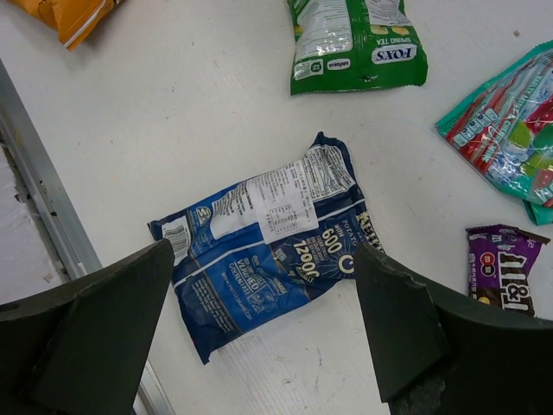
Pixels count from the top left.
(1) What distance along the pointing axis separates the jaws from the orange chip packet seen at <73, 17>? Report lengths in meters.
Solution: 0.287 meters
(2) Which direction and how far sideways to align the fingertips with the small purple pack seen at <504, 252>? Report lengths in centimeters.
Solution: 19.5 centimeters right
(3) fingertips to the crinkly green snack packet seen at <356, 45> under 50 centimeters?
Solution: Yes
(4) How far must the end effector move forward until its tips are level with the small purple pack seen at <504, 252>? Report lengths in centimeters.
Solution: 7.0 centimeters
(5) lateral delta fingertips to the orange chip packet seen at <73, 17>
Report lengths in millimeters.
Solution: 203 millimeters left
